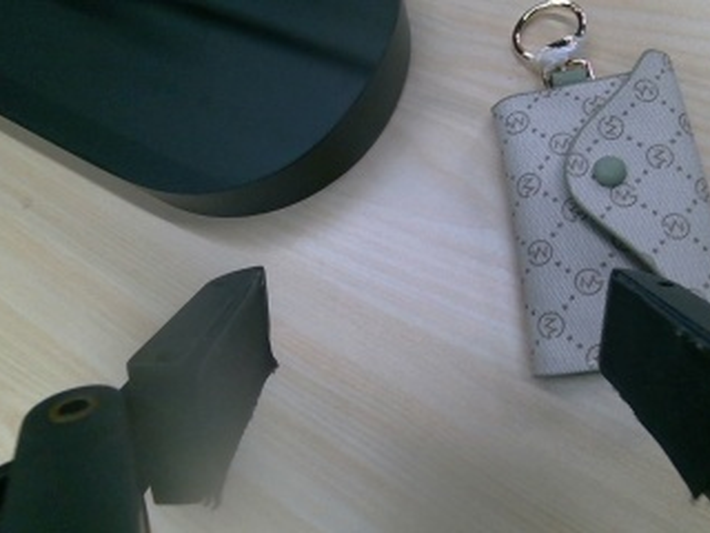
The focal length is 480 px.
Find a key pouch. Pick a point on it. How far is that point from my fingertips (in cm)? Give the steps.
Where the fingertips would meet: pixel (430, 294), depth ≈ 11.2 cm
Key pouch: pixel (606, 180), depth ≈ 15.4 cm
Ahead = object depth - fingertip depth = 15.4 - 11.2 = 4.2 cm
Right of the fingertips ≈ 6.0 cm
Down from the fingertips ≈ -3.4 cm
Straight-line distance = sqrt(ahead^2 + right^2 + down^2) = sqrt(4.2^2 + 6.0^2 + (-3.4)^2) = 8.1 cm
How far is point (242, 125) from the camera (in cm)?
21.5
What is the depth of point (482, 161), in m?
0.193
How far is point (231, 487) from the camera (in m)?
0.182
